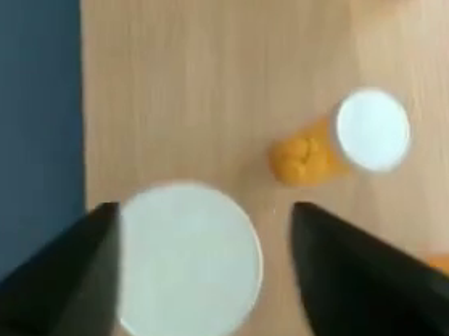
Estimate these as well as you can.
* **estimated 3D distance, the point at (329, 272) to the point at (391, 241):** 15.9 centimeters
* **line length the point at (411, 262) to the shelf located at (189, 47):** 16.2 centimeters
* **farther object (the shelf located at (189, 47) | the point at (337, 148)):** the shelf located at (189, 47)
* **the point at (391, 241) depth estimate:** 24.1 centimeters
* **greater camera distance (the point at (245, 70), the point at (411, 262)):** the point at (245, 70)
* **range to the point at (329, 272):** 9.2 centimeters
* **lens-to-point at (420, 140) distance:** 25.3 centimeters
